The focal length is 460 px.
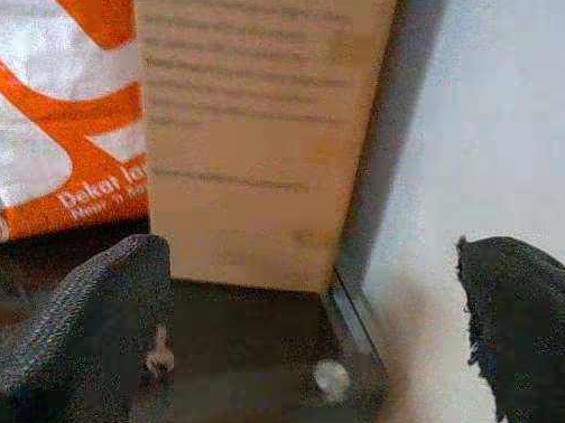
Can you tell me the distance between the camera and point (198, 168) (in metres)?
0.370

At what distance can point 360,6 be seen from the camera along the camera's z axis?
298 millimetres

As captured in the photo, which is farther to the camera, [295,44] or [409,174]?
[409,174]

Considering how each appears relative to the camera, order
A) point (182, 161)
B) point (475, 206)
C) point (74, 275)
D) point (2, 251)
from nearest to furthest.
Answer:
point (74, 275)
point (475, 206)
point (182, 161)
point (2, 251)

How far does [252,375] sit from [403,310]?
0.473ft

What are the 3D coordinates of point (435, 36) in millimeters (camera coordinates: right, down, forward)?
(114, -131, 334)

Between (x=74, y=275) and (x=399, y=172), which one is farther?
(x=399, y=172)

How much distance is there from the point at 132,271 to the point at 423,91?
32.3 cm

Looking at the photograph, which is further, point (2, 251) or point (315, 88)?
point (2, 251)

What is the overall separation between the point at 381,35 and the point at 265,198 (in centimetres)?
15.8

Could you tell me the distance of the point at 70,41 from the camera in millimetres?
355

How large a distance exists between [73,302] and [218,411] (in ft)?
0.999

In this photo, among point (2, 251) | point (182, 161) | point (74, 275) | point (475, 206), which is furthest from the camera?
point (2, 251)

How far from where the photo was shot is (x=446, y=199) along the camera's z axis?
0.334 m

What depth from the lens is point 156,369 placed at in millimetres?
360

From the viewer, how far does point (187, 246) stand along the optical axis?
1.374 feet

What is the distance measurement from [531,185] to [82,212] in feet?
1.269

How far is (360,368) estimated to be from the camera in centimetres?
38.6

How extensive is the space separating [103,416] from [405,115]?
1.162 ft

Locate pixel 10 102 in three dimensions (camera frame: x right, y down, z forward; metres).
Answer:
(-0.224, -0.090, 0.368)

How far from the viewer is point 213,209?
1.292ft

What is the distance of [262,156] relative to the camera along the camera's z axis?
1.187ft

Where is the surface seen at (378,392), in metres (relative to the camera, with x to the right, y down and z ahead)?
(0.079, 0.151, 0.377)
